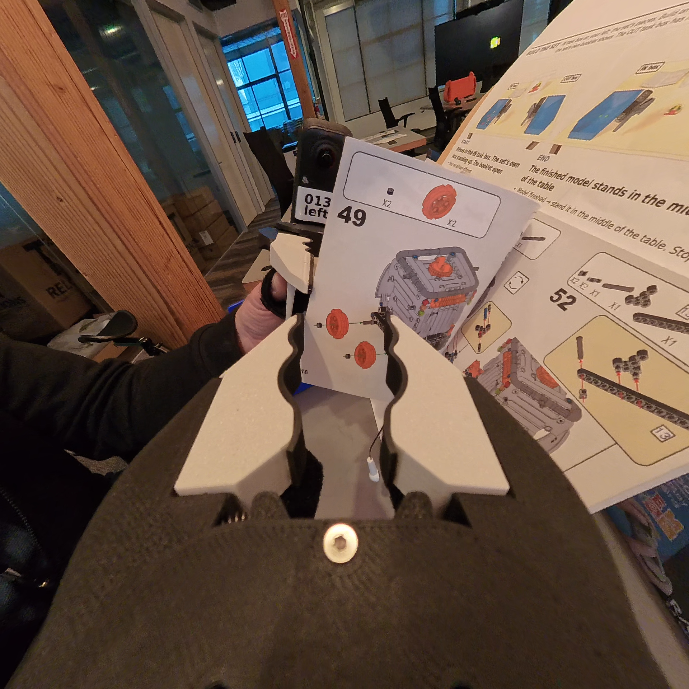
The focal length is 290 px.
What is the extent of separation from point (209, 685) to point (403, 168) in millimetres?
155

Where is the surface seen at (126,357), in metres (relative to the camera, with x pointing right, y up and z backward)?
(-1.620, -0.097, -2.144)

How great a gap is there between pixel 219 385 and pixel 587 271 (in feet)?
0.55

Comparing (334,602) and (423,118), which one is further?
(423,118)

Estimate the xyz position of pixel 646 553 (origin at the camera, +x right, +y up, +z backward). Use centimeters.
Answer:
(23.2, -16.1, -22.2)

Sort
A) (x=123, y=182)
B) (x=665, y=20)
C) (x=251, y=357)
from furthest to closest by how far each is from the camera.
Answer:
1. (x=123, y=182)
2. (x=665, y=20)
3. (x=251, y=357)

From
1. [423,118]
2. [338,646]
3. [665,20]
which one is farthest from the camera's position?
[423,118]

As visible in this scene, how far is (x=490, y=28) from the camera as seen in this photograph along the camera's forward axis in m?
4.21

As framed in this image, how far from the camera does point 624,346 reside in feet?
0.37

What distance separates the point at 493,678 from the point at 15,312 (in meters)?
3.65

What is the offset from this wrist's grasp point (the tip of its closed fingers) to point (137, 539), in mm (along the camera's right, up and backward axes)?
(-39, -51, 99)

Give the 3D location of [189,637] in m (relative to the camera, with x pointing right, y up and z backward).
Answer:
(-0.021, -0.040, -0.040)

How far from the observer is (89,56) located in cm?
269.2

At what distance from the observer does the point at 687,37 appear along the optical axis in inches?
5.49

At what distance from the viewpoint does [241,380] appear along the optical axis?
0.09 m

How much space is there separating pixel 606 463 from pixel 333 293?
13.2 centimetres

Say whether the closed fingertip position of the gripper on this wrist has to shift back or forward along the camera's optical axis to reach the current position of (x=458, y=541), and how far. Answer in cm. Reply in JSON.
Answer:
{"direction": "back", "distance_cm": 10.3}

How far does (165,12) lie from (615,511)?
560.5 cm

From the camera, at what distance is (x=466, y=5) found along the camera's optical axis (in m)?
4.87

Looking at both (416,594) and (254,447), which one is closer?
(416,594)

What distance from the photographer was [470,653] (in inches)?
1.53

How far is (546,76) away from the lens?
0.716 ft

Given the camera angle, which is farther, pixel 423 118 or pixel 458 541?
pixel 423 118

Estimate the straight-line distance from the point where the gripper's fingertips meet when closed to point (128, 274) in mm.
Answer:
743

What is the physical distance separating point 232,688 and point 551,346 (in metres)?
0.16

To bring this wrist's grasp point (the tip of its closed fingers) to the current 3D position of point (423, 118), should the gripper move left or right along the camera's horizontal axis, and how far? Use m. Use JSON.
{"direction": "right", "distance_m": 1.328}

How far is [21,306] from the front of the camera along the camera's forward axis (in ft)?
7.86
